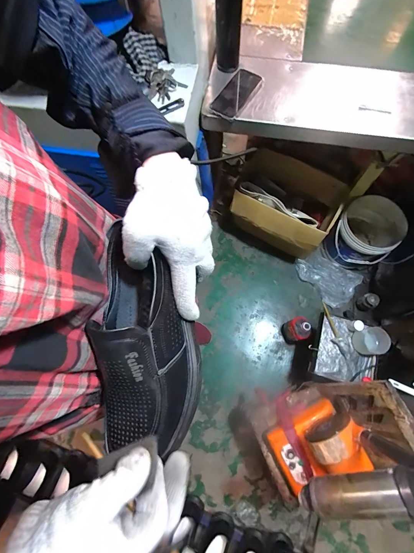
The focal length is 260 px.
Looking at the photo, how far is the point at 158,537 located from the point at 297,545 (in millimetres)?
1292

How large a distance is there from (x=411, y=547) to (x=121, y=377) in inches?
62.15

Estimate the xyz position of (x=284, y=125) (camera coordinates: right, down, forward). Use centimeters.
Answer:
(20.6, -39.6, 66.2)

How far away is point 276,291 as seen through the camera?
131.8 cm

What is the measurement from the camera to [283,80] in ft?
2.37

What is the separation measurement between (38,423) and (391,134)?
2.918ft

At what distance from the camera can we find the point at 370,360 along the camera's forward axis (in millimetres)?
925

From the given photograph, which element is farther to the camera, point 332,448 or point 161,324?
point 332,448

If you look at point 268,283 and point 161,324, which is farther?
point 268,283

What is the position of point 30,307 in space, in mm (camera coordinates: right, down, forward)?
(-113, 20, 172)

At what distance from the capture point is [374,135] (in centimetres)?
63.8

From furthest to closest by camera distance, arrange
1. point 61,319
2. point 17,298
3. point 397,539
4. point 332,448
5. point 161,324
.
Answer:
point 397,539
point 332,448
point 161,324
point 61,319
point 17,298

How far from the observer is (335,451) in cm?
61.1

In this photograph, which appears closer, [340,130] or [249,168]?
[340,130]

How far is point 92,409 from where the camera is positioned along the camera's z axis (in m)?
0.34

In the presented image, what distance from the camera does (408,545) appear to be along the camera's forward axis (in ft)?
3.30

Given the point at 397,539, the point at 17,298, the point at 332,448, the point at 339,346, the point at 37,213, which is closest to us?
the point at 17,298

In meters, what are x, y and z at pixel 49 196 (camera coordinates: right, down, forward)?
(-0.112, -0.057, 0.191)

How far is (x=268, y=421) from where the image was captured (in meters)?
0.81

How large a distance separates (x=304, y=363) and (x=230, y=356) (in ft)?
1.12

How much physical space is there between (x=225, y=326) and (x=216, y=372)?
0.761 ft

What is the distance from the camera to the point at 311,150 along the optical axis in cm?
124.4

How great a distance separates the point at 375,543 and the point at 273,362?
32.99 inches
